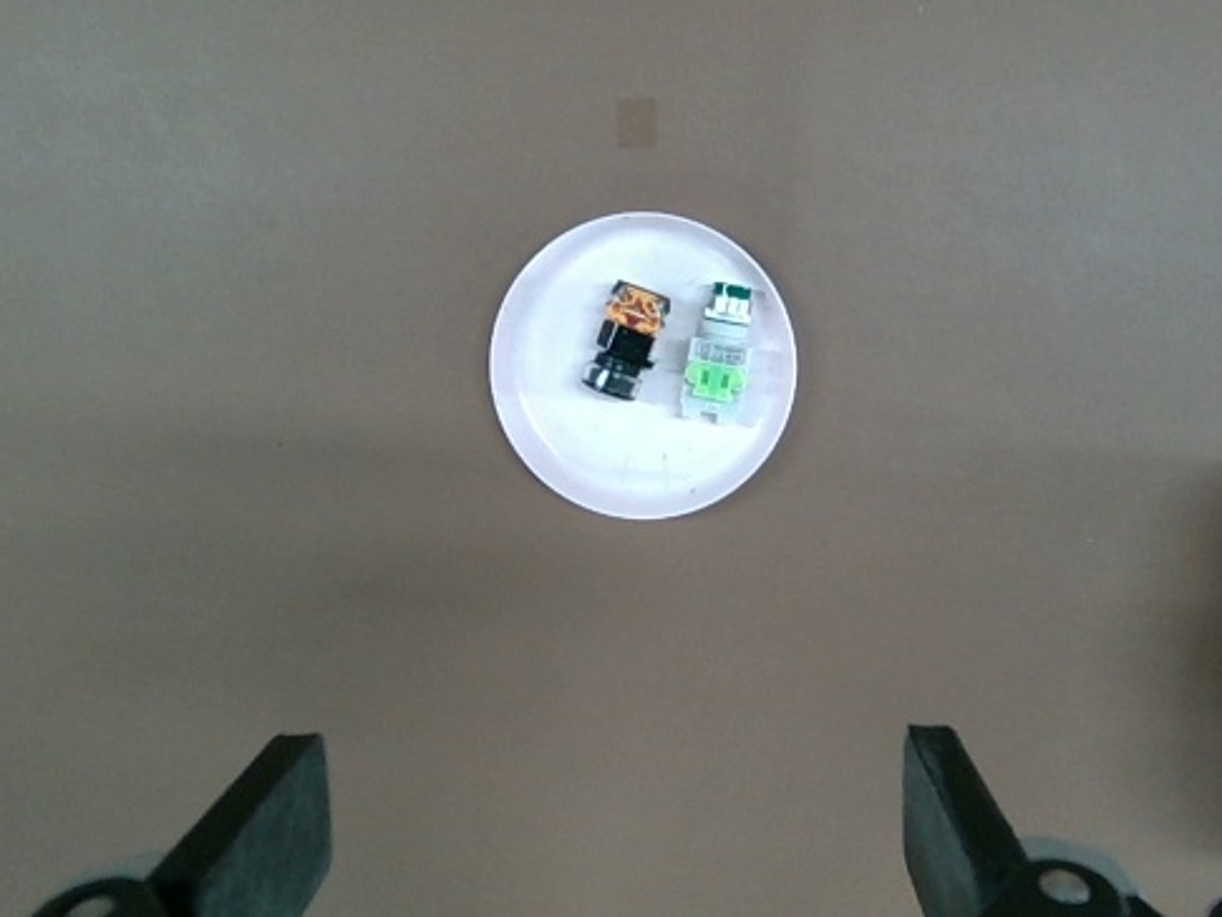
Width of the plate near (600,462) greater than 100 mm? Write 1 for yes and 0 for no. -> 1
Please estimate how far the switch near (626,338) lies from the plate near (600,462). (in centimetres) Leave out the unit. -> 8.5
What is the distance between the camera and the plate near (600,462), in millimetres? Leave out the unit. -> 608
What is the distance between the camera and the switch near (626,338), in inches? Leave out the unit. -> 22.5
